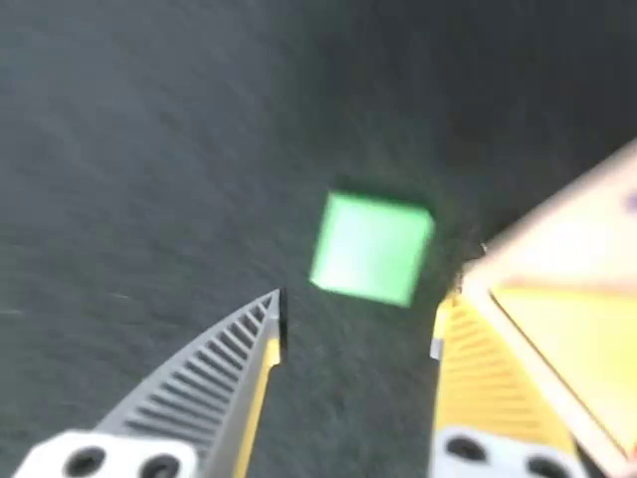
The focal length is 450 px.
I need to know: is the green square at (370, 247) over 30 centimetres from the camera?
nope

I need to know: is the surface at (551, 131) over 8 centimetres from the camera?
yep

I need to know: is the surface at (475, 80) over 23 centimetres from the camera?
nope

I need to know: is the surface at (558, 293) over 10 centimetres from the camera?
yep

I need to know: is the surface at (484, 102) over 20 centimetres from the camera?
nope

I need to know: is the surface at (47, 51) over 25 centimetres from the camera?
nope

